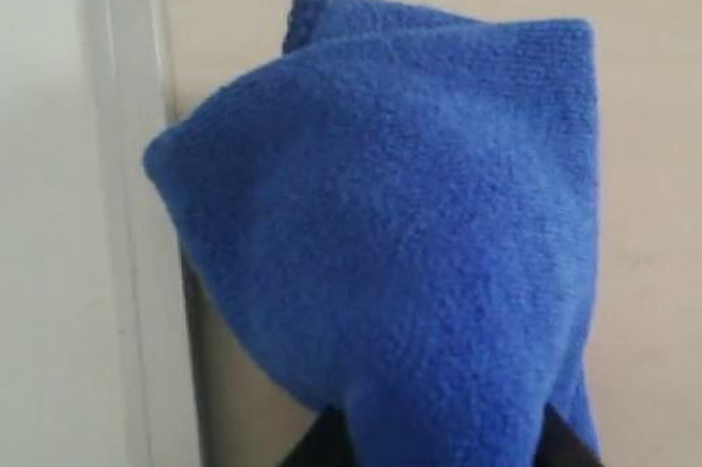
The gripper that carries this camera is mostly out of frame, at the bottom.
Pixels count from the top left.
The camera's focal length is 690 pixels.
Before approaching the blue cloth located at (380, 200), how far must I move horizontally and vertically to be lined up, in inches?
0.3 to the left, 1.9 up
